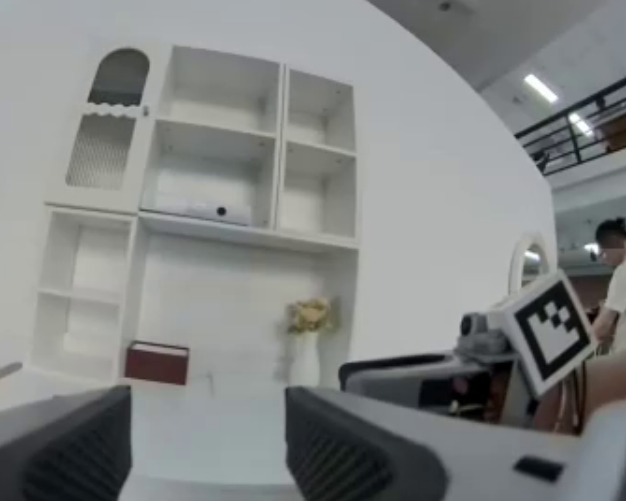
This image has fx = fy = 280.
Tell me by how much the spot at pixel (395, 378) is farther from the camera than the spot at pixel (316, 460). Give it in mm. A rough figure will do. Roughly 107 millimetres
How far from the camera would you say the spot at pixel (305, 131) is? Give it in mm. A rough figure will do. Roughly 1199 millimetres
How far would I have to move to get from the spot at pixel (395, 378) to the spot at pixel (228, 395) in a straight line? Give it in mm. A rough figure will do. Roughly 726 millimetres
What's the range from the camera to the spot at pixel (53, 27)? Give it in mm. A rough figure will do. Roughly 766 millimetres
Report the depth value at the spot at pixel (271, 473). Give it in mm. A rough figure will do. Roughly 442 millimetres
In this image, is the spot at pixel (228, 395) over 2000 millimetres away from the camera? Yes or no? No
